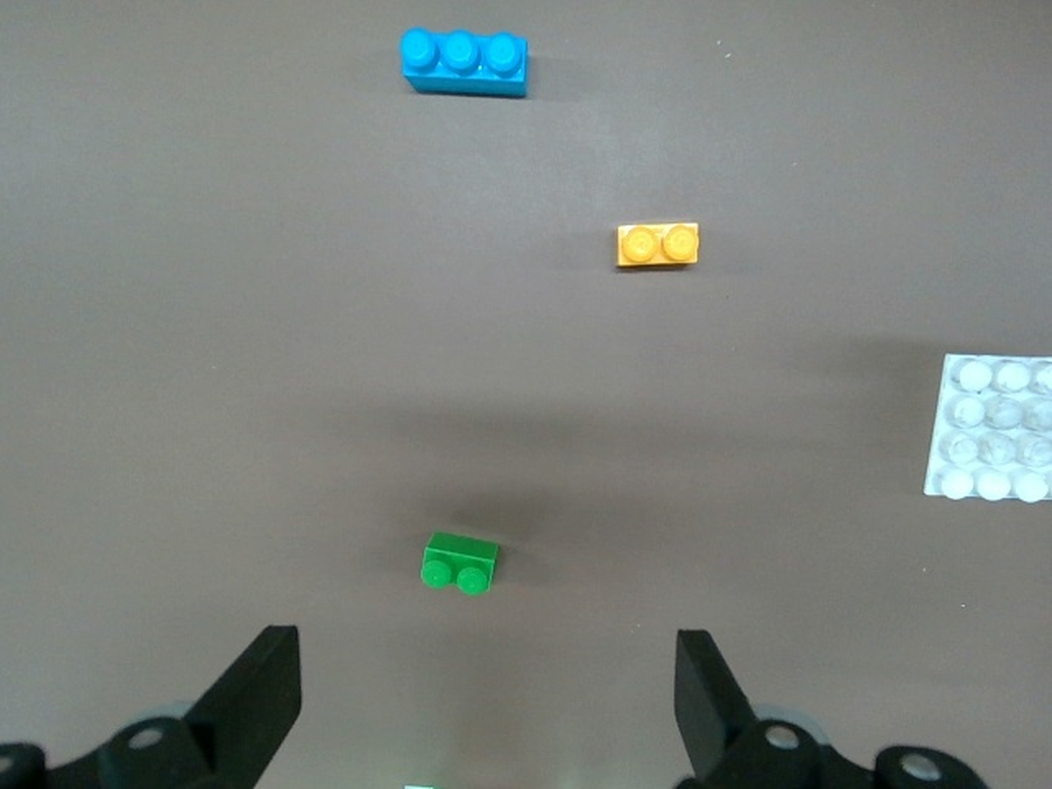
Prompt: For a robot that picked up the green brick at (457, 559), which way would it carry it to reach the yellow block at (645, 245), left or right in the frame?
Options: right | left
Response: right

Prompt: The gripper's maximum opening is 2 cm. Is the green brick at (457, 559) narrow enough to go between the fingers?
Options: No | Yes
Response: No

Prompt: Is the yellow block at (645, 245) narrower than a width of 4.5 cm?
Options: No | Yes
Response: Yes

